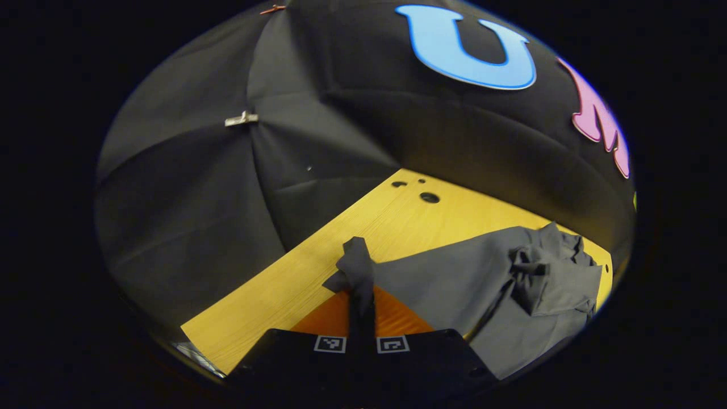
Could you estimate how far the spot at pixel (x=217, y=272) is from the camera? Reply in plain English.
Answer:
Somewhere near 46.0 cm.
Given 4 cm, is the spot at pixel (x=390, y=330) nearer the camera than that? Yes or no?
Answer:
no
What is the depth value of the spot at pixel (x=448, y=316)? Reply in plain English.
Answer:
Somewhere near 17.5 cm.
How far back from the lens is the spot at pixel (x=278, y=299)? Reply in plain English.
Answer:
Its depth is about 20.6 cm.
Please tell me the depth of the spot at pixel (x=244, y=195) as seen from the camera. Reply in plain English.
Answer:
Approximately 48.7 cm.
please estimate depth for the spot at pixel (x=266, y=211)
Reply in plain English.
Answer:
It's roughly 54.7 cm from the lens.
Check whether the distance from the camera to the spot at pixel (x=384, y=216) exceeds 55 cm. Yes or no?
Answer:
no
